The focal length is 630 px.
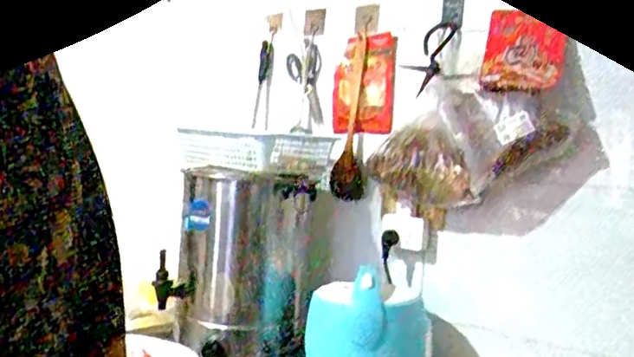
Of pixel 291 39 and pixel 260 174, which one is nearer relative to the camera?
pixel 260 174

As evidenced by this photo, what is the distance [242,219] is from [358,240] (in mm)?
246

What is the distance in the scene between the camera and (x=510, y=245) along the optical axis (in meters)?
1.183

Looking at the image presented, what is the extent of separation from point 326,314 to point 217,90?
0.638m

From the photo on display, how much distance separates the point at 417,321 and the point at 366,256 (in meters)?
0.164

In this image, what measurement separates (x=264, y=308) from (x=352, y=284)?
206 mm

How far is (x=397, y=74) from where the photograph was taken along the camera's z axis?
1.299m

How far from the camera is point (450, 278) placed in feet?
4.201

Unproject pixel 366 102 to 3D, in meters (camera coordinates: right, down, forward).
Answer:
(0.107, -0.164, 1.364)

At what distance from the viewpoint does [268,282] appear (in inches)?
52.33

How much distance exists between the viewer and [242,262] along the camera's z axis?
1.330m

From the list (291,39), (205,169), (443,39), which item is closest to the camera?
(443,39)

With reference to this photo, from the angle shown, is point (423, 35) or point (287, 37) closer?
point (423, 35)

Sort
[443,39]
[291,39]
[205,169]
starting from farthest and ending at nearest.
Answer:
[291,39]
[205,169]
[443,39]

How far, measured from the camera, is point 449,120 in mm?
1094

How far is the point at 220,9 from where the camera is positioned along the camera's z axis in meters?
1.628

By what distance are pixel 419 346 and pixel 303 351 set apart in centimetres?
23.0

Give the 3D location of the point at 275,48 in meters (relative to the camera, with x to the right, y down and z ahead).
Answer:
(-0.099, -0.315, 1.528)

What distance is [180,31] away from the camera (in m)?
1.650

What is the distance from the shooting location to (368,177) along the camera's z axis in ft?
4.374

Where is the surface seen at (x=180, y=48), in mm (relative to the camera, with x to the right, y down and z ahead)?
(-354, -336, 1641)

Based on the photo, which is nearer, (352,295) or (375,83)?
(352,295)

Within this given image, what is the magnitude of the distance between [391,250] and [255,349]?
0.341m
